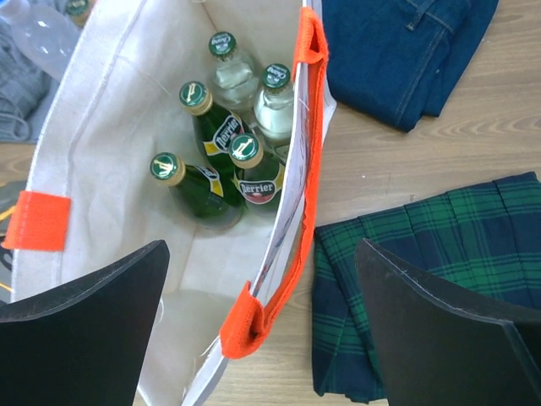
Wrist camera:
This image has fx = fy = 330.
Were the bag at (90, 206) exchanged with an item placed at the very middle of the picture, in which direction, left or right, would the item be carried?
Left.
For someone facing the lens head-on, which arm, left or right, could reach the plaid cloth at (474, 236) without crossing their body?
Left.
